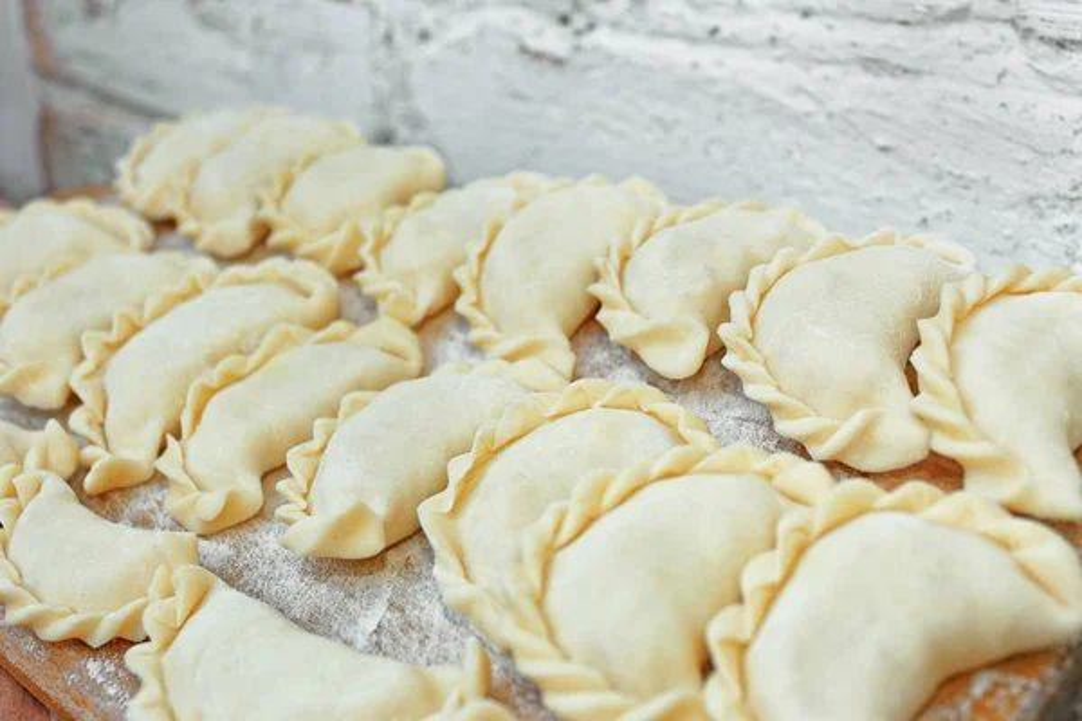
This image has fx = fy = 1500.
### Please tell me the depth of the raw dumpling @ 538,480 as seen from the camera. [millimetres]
Roughly 394 millimetres from the viewpoint.

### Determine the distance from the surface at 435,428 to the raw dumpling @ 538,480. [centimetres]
~4.4 centimetres

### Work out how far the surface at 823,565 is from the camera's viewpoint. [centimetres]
35.2 centimetres, roughly.

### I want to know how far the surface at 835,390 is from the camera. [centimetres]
40.1 centimetres from the camera.

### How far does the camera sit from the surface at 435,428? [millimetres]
424 millimetres, roughly.

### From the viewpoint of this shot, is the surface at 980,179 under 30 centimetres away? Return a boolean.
false

